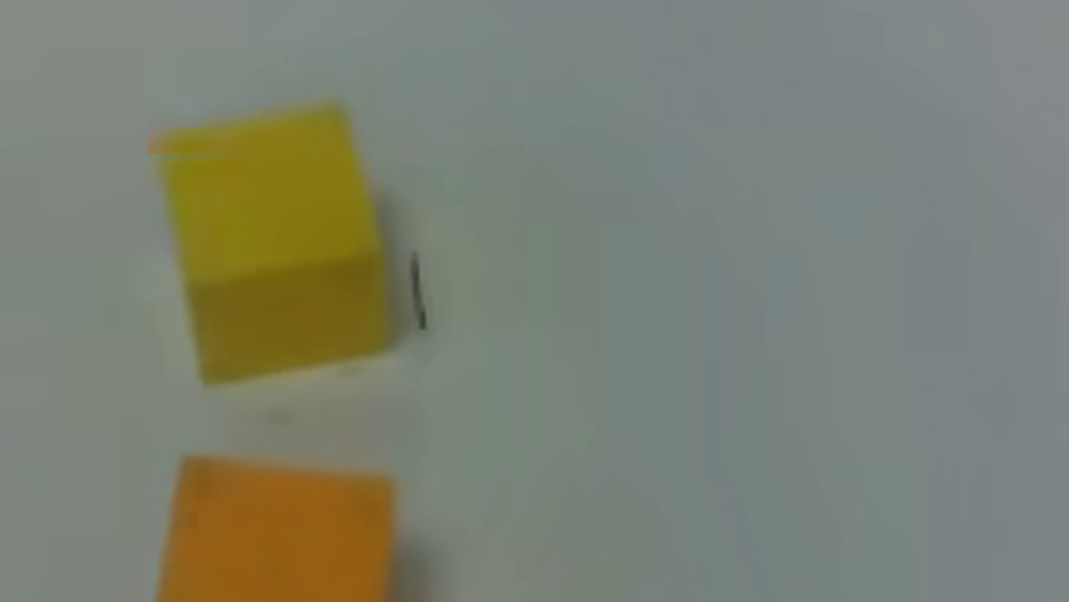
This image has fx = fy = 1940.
**Question:** How far is the orange cube located at (280, 597) from me, looking through this camera, in cm?
**Answer:** Roughly 35 cm from the viewpoint.

**Question:** What's the grasp width for the yellow cube located at (270, 238), in cm?
**Answer:** 4 cm, roughly.

**Question:** Need depth of the yellow cube located at (270, 238) from the camera. In cm, please.
**Answer:** I'd estimate 39 cm.

**Question:** How far from the yellow cube located at (270, 238) is the orange cube located at (280, 597), in cm?
**Answer:** approx 8 cm

